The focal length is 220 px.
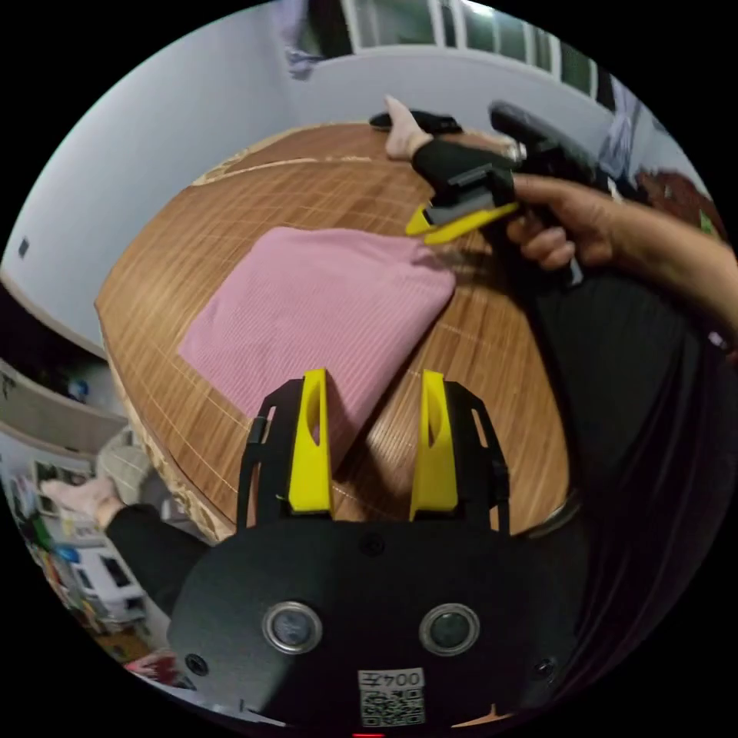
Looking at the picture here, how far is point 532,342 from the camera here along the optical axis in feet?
0.825

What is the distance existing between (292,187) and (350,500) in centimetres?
69.4

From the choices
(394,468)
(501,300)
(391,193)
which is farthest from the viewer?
(391,193)

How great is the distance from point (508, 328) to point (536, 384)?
8.4 cm

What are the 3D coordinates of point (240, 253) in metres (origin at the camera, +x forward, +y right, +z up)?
(0.352, -0.268, 0.247)

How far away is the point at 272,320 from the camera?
9.10 inches

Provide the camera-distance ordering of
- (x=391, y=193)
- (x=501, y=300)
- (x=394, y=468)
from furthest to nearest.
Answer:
(x=391, y=193), (x=501, y=300), (x=394, y=468)

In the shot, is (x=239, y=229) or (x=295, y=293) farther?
(x=239, y=229)

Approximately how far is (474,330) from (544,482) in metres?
0.213

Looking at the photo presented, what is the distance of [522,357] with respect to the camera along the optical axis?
24.5 centimetres

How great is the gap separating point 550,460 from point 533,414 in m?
0.065

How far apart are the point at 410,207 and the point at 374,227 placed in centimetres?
10.0

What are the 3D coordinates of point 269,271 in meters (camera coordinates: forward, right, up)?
(0.255, -0.139, 0.140)

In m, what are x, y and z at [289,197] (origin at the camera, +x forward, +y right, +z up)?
(0.410, -0.207, 0.443)

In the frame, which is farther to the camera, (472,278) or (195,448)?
(472,278)

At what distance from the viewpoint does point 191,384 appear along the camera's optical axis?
26.3 centimetres

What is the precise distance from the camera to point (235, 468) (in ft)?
0.723

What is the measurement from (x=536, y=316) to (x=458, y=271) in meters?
0.132

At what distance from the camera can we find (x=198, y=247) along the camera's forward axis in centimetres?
39.1

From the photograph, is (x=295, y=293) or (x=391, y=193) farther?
(x=391, y=193)

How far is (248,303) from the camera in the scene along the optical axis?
0.795ft

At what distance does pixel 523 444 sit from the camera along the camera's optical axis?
8.38 inches

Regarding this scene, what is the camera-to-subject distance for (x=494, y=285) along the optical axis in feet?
0.920
